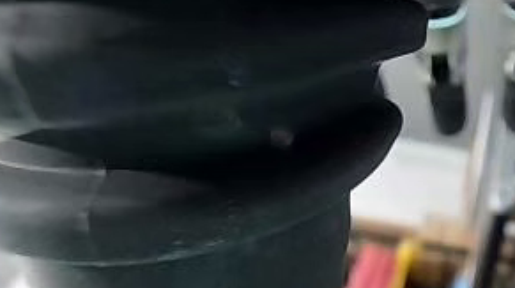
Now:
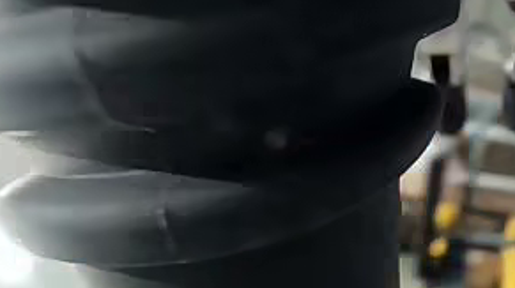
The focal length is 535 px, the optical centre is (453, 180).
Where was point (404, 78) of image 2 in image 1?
on the gripper
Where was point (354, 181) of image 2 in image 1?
on the gripper
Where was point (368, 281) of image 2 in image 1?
on the gripper
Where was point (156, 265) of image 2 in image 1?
on the gripper
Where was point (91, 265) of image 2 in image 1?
on the gripper
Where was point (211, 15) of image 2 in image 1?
on the gripper
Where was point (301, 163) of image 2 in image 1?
on the gripper
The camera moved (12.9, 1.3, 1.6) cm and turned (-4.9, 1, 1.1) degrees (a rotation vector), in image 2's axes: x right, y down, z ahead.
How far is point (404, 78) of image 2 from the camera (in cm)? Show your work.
Same point in image 1: it moves with the camera, so can't triangulate
Estimated depth: about 7.3 cm
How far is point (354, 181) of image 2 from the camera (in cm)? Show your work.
Same point in image 1: it moves with the camera, so can't triangulate
Estimated depth: about 6.7 cm
